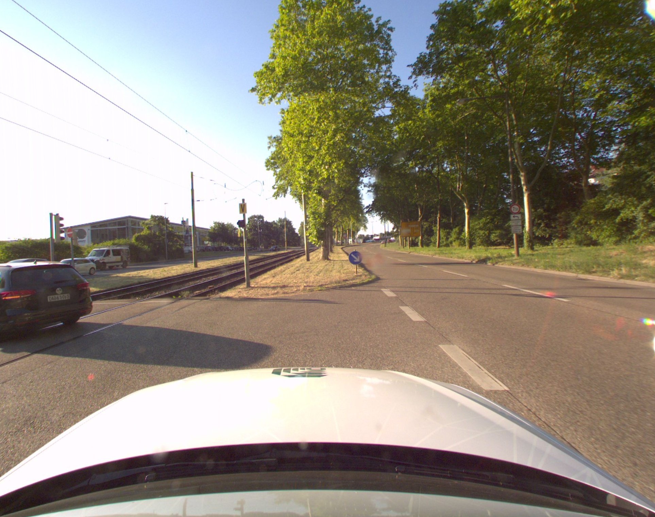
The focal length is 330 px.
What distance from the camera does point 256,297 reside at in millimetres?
9628

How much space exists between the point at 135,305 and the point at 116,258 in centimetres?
3196

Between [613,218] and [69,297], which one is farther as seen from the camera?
[613,218]

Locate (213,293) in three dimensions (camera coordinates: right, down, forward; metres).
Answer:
(-4.44, 1.32, 12.32)

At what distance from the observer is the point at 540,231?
33.9m

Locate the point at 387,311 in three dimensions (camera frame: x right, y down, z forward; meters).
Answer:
(1.25, 1.11, 7.40)

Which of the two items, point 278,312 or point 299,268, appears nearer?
point 278,312

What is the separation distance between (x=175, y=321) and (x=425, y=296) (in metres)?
6.36

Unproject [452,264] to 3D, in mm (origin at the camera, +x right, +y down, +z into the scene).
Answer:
(7604, 311, 21515)

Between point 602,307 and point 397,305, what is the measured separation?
161 inches

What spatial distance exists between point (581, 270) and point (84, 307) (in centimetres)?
1646

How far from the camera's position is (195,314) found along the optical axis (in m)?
7.34

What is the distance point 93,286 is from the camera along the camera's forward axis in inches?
253

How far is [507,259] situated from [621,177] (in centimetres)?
817

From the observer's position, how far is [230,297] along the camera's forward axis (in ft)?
32.7

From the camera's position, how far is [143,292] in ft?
43.3

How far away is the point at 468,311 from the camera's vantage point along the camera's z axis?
7298 mm

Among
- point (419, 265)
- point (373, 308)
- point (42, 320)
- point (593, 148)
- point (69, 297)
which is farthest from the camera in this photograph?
point (593, 148)

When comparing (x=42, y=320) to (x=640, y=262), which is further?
(x=640, y=262)

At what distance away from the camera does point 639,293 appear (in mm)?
9416

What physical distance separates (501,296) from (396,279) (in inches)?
193

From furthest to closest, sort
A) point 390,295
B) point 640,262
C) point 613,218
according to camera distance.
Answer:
1. point 613,218
2. point 640,262
3. point 390,295

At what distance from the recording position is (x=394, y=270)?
59.6ft
